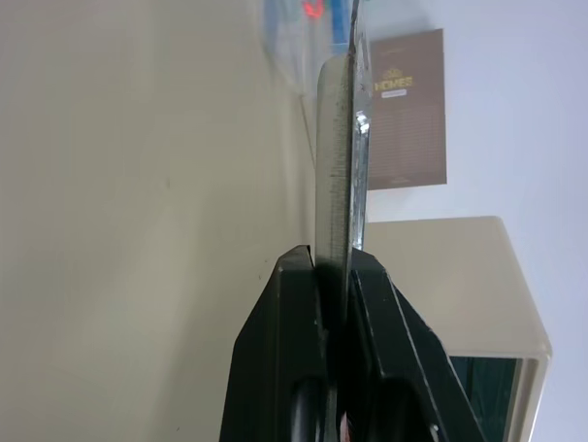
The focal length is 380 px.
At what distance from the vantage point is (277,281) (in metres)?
0.071

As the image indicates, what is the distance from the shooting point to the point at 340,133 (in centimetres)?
7.0

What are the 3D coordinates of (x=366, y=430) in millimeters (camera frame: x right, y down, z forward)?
(12, 34, 60)

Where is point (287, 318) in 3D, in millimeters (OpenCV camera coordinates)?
(-1, 16, 64)

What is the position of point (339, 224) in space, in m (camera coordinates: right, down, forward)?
(0.008, 0.001, 0.070)

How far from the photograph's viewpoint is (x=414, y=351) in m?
0.061

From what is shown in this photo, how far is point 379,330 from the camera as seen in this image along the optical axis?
6.2 centimetres

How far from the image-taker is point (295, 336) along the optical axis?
61mm

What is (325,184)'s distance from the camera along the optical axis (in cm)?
7.2

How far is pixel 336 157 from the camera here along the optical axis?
0.230 feet

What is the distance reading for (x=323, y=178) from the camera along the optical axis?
7.3cm

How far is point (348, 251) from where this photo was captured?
0.069 metres
